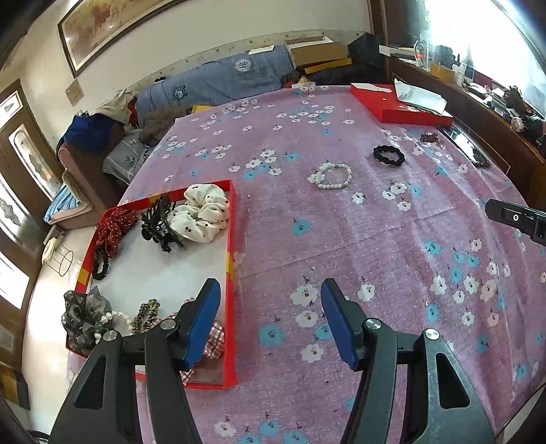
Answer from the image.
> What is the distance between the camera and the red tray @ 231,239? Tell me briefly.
That's 9.4 inches.
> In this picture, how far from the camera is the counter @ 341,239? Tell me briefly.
About 9.2 inches from the camera.
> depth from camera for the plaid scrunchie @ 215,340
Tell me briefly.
Estimated at 6.3 inches.
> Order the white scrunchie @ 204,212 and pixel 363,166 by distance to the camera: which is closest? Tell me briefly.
The white scrunchie @ 204,212 is nearer the lens.
